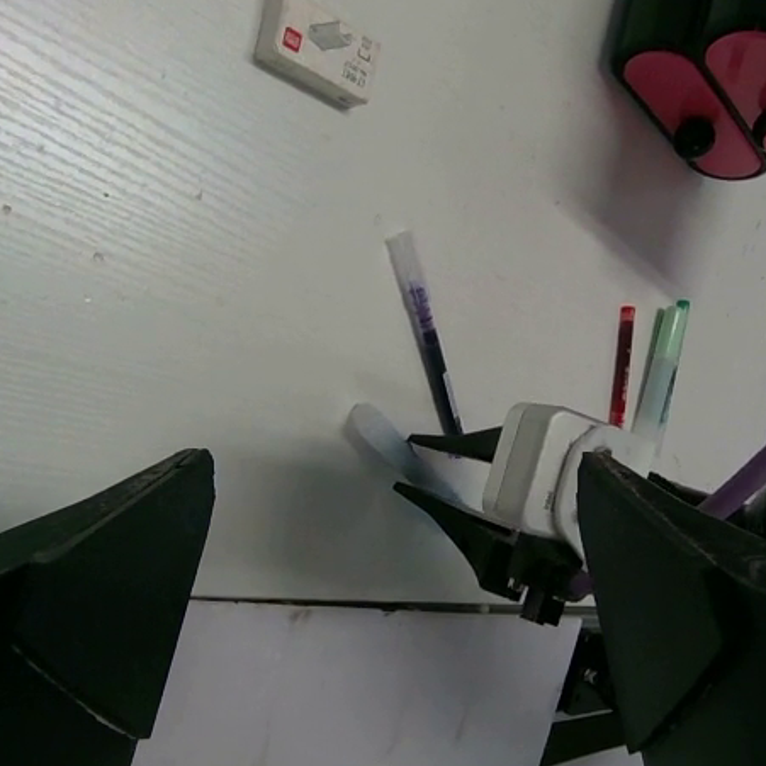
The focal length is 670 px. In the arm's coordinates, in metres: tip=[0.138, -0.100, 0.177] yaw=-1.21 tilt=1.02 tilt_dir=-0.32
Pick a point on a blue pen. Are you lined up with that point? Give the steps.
Blue pen: at (403, 252)
Where the gripper would land if lowered vertically: (105, 383)
Gap right in the picture ≈ 0.159 m
Gap up in the picture ≈ 0.056 m
Picture right, in the arm's axes = (cos(yaw), sin(yaw)) = (cos(-1.21), sin(-1.21)) = (0.353, -0.936)
Picture up, in the arm's axes = (-sin(yaw), cos(yaw)) = (0.936, 0.353)
Move = gap right × picture right + gap up × picture up = 0.159 × (0.353, -0.936) + 0.056 × (0.936, 0.353) = (0.109, -0.129) m
New position = tip + move = (0.138, -0.100) + (0.109, -0.129) = (0.247, -0.229) m
Distance to move = √(0.109² + (-0.129)²) = 0.169 m
Lined up (within 0.02 m)? 0.169 ≥ 0.02, so no
